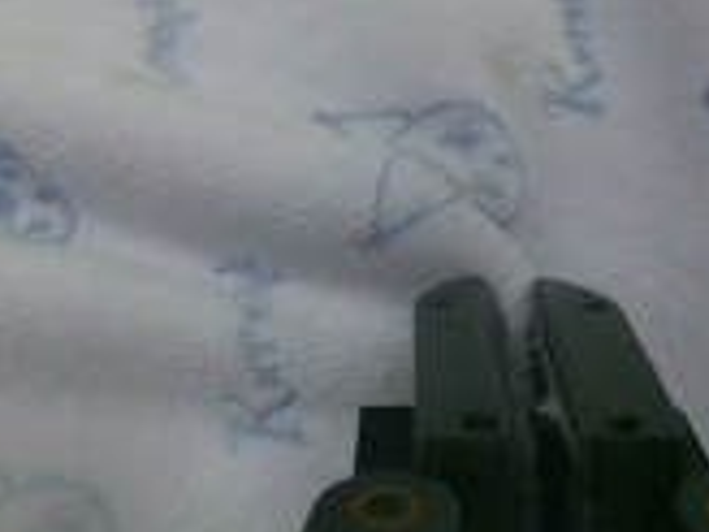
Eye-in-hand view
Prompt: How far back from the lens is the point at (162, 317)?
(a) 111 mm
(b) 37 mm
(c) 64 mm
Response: (a)

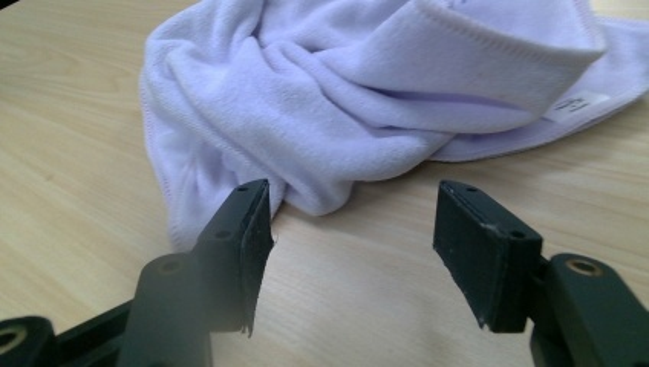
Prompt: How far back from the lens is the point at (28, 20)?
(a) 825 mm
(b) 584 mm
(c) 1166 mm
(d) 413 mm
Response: (d)

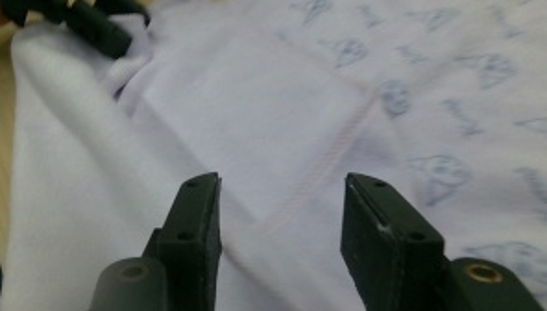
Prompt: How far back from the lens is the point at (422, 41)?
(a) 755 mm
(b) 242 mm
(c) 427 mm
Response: (b)

